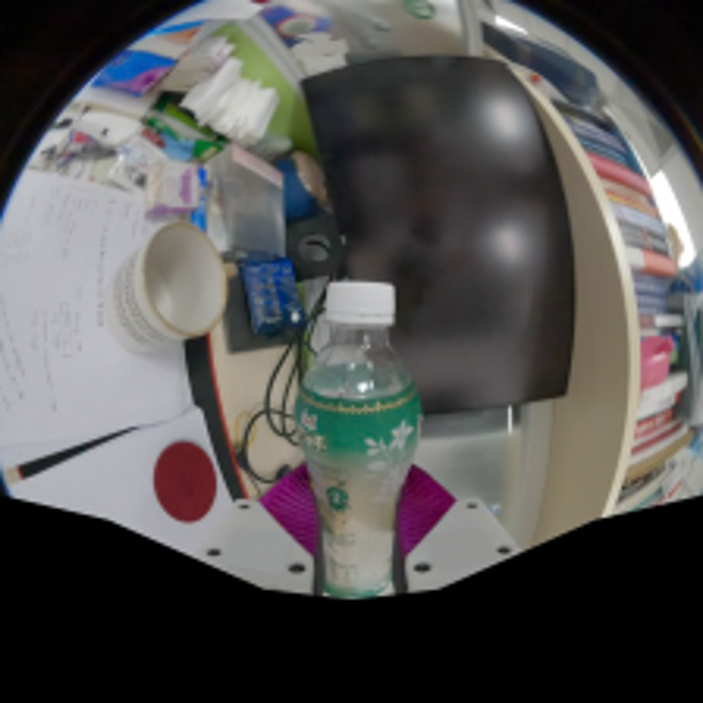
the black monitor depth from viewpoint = 0.28 m
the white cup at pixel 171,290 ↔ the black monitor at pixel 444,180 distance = 0.33 m
